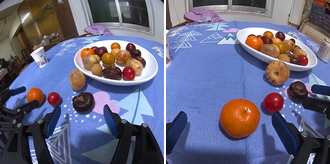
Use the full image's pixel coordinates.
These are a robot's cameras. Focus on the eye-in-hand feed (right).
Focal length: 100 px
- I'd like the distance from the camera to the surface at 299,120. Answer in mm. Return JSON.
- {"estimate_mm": 151}
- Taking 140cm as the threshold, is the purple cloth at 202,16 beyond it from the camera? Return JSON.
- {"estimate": false}
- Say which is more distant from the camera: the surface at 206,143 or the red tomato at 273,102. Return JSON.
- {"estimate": "red tomato at 273,102"}
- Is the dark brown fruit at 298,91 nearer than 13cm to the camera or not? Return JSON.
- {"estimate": false}
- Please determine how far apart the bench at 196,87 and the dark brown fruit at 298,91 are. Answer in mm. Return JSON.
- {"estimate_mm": 179}
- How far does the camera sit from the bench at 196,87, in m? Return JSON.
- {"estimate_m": 0.165}
